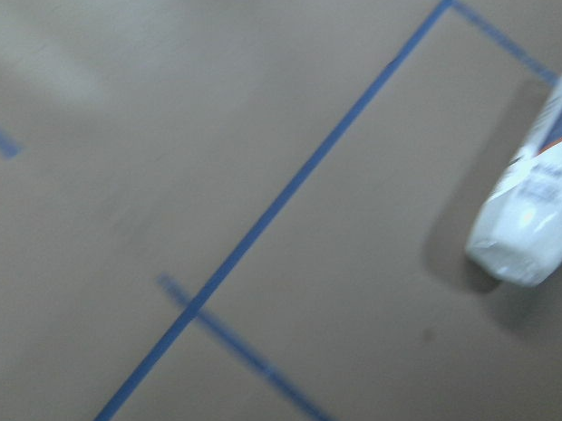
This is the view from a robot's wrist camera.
Judging from the image, how far is the point at (524,218) from point (149,92)? Measure in cm.
Answer: 33.9 cm
Where along the depth axis is point (363,341), counting from the camera? Measure in cm.
Answer: 36.0 cm
Which of point (42,246) and point (358,92) is the camera farther from?
Answer: point (358,92)
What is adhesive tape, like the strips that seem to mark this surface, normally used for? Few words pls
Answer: Sticking things or marking lines
Camera-to-point at (524,218) range? Measure in cm.
Answer: 33.8 cm
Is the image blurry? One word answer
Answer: Yes
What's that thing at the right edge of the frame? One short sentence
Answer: It's a blurry, mostly white object, possibly a bottle or tube, partly cut off by the frame.
